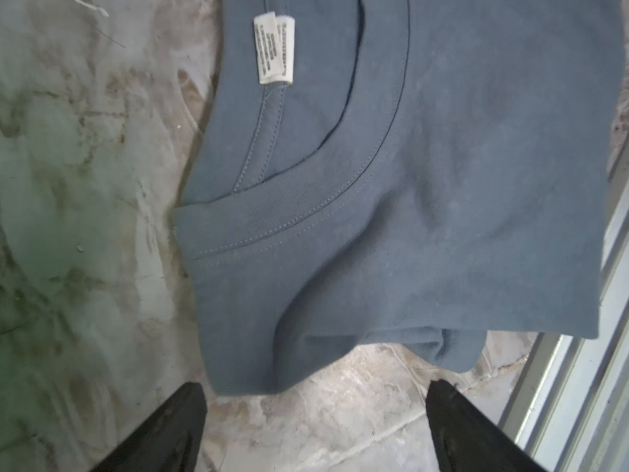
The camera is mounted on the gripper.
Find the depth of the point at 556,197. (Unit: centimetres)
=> About 14.5 centimetres
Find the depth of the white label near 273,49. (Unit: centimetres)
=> About 13.1 centimetres
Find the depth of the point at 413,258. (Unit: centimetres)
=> About 12.9 centimetres
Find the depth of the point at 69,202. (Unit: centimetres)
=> About 13.0 centimetres
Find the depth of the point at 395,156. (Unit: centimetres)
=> About 13.3 centimetres
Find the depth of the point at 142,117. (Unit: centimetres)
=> About 13.4 centimetres
